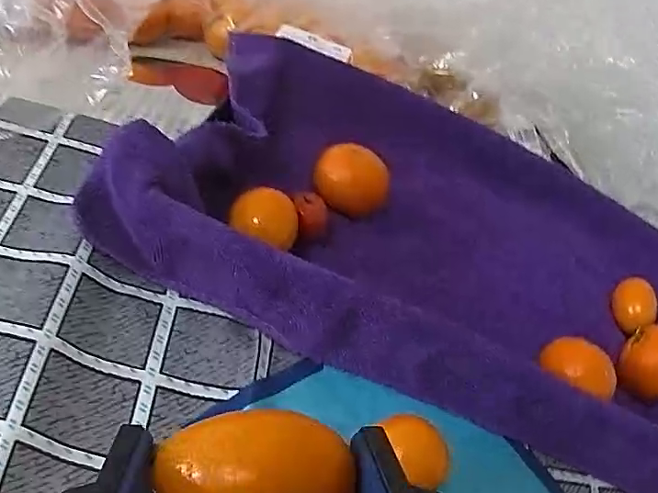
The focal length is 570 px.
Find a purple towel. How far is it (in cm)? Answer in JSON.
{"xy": [492, 253], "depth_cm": 30.8}
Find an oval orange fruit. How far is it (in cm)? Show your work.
Location: (349, 174)
Endpoints: (317, 162), (387, 197)
Span in the image = sqrt((387 - 317)^2 + (197 - 162)^2) = 78 px
True span: about 4.1 cm
Distance = focal length * true span / span in the image = 570 * 4.1 / 78 = 30.0 cm
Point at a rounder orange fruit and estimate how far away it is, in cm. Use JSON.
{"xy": [569, 357], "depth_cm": 22.4}
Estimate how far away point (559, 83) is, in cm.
38.6
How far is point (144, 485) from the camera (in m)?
0.102
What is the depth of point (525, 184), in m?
0.351
